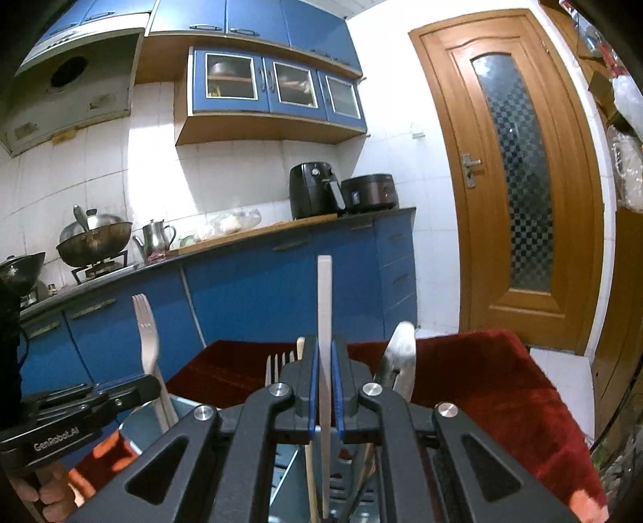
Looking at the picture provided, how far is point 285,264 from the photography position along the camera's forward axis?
2.696ft

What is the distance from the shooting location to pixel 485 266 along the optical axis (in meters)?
1.13

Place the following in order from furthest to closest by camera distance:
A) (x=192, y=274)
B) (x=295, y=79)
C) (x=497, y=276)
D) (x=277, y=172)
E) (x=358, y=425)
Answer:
(x=277, y=172) > (x=497, y=276) > (x=295, y=79) > (x=192, y=274) > (x=358, y=425)

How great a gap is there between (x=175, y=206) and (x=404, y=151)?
1281 millimetres

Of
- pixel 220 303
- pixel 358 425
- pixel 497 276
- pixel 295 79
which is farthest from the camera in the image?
pixel 497 276

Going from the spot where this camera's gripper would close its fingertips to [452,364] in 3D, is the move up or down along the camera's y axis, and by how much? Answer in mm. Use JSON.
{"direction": "down", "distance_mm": 80}

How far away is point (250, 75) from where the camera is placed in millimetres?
811

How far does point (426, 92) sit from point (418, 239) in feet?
2.97

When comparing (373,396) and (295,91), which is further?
(295,91)

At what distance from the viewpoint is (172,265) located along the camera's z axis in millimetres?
574

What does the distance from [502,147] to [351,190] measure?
2.883 ft

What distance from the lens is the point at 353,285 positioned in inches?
42.12

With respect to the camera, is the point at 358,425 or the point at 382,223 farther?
the point at 382,223

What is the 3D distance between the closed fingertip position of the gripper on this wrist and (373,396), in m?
0.06

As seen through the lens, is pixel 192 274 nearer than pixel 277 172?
Yes

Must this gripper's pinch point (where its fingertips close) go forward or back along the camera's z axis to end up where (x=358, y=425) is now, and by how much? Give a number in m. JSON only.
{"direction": "back", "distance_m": 0.060}

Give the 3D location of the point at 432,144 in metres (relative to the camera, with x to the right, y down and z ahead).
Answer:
(0.615, -0.750, 1.130)

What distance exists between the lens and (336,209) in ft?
3.78

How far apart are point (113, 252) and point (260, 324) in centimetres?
57.9

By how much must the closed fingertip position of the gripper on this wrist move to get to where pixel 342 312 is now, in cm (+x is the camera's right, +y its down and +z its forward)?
(8.4, 10.4, 90.6)

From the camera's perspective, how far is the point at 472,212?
1.10 metres

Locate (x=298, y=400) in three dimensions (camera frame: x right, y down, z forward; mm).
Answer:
(-8, 41, 76)

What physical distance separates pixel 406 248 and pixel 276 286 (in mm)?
874

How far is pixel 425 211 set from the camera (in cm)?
130.7

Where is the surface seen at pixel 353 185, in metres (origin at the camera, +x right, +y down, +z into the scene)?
(0.173, -0.514, 1.285)

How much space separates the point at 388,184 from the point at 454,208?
0.39m

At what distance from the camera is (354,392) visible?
0.08m
